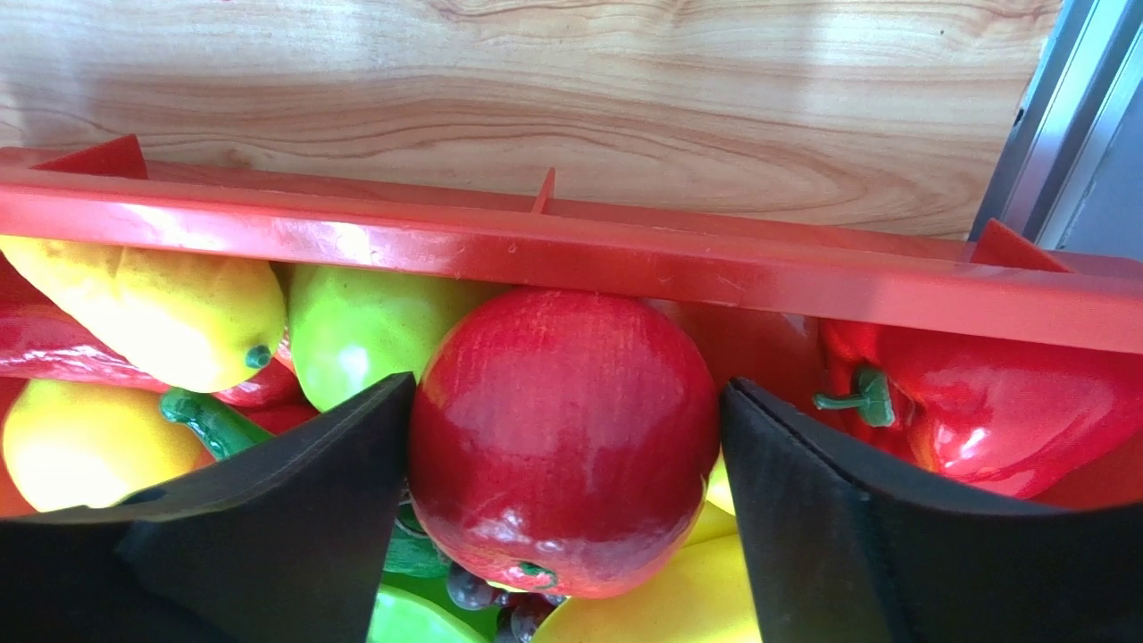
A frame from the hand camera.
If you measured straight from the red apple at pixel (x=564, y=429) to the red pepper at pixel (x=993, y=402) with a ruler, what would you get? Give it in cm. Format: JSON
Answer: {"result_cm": 12.0}
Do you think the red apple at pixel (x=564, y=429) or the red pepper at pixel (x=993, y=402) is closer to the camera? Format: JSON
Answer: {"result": "red apple"}
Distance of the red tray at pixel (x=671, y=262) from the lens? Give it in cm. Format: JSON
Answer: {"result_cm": 13.0}
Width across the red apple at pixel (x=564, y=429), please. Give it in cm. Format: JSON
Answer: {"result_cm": 7.2}
